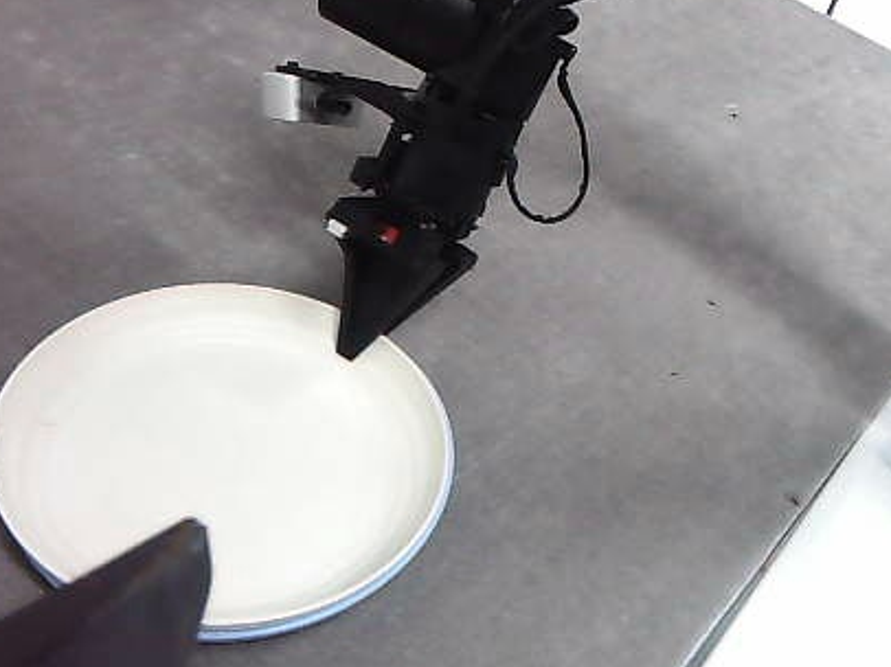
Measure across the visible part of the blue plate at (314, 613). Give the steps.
Physical span ≈ 21.0 cm
Opposite edges: (8, 376), (431, 535)
Span in the image = √((431 − 8)² + (535 − 376)²) = 452 px
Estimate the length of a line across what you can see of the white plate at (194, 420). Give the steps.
Physical span ≈ 21.0 cm
Opposite edges: (9, 375), (432, 535)
Span in the image = √((432 − 9)² + (535 − 375)²) = 452 px
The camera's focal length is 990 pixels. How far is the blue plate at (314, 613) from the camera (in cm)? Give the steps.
Distance = focal length × physical span ÷ span in the image = 990 × 21.0 ÷ 452 = 46.0 cm
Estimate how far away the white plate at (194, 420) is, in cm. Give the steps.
Distance = focal length × physical span ÷ span in the image = 990 × 21.0 ÷ 452 = 46.0 cm
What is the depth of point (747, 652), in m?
0.488
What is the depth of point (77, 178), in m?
0.615
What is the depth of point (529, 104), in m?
0.514
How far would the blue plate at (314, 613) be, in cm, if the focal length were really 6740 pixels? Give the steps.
Distance = focal length × physical span ÷ span in the image = 6740 × 21.0 ÷ 452 = 313.1 cm
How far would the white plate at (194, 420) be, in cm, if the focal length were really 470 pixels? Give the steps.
Distance = focal length × physical span ÷ span in the image = 470 × 21.0 ÷ 452 = 21.8 cm
